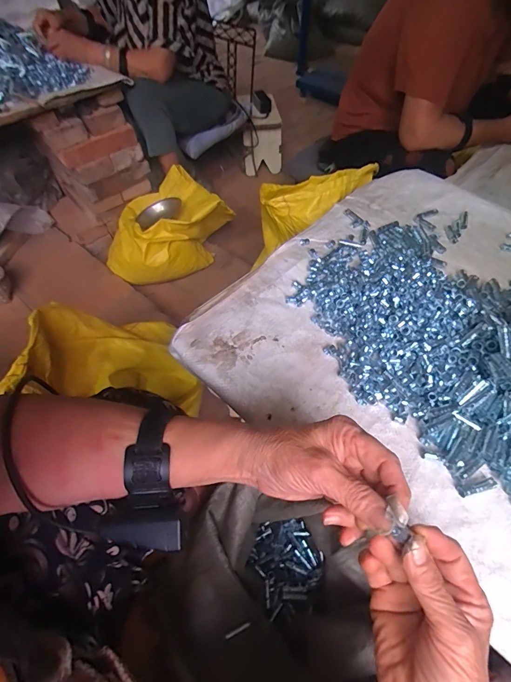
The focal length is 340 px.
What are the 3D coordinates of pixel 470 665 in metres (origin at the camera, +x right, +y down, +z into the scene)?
(0.128, 0.193, 0.203)

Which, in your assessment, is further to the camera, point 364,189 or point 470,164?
point 470,164

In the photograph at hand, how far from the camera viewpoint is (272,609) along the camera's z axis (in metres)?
0.57

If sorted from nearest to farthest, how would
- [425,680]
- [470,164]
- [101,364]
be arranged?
[425,680], [101,364], [470,164]

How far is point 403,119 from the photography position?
2.776 ft

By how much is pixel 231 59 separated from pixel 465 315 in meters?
1.57

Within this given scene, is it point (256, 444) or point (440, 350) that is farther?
point (440, 350)

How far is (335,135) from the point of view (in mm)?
1122

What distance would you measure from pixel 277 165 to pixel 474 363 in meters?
1.67

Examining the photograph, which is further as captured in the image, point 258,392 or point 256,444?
point 258,392

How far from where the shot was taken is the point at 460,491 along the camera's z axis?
345 mm

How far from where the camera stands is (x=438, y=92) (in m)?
0.86

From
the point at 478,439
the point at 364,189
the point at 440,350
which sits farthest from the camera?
the point at 364,189

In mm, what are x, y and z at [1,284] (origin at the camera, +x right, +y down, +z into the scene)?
(-840, -187, 1129)

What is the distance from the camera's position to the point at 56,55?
1100 millimetres

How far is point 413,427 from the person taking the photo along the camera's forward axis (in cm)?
38.8

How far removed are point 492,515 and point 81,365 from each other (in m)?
0.61

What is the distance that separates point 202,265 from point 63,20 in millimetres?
942

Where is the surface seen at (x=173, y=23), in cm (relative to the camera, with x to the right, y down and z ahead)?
(-24.6, -95.3, 102.9)

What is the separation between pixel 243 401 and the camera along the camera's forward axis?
40.7 centimetres

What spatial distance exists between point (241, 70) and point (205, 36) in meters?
0.39

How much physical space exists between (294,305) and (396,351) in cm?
15.4

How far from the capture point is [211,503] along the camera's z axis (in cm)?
57.7
